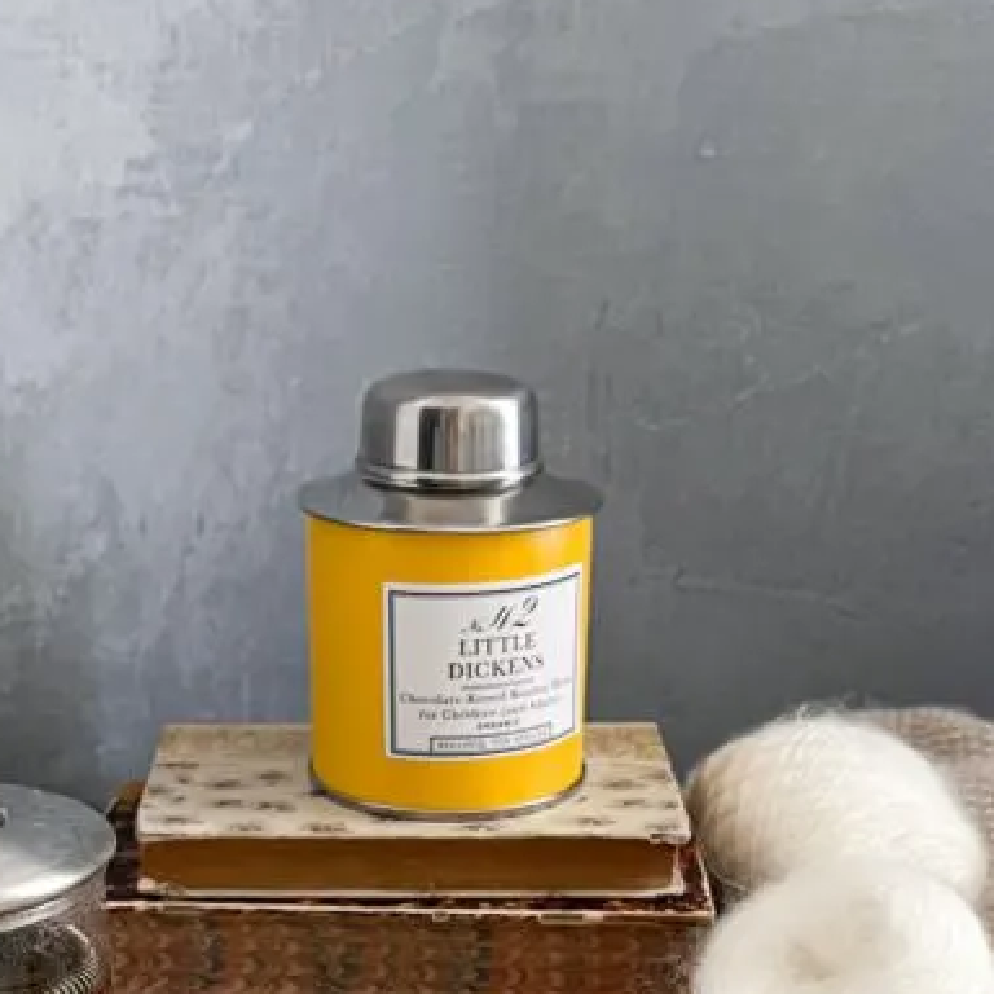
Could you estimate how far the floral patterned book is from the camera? Roughly 80.1 centimeters from the viewpoint.
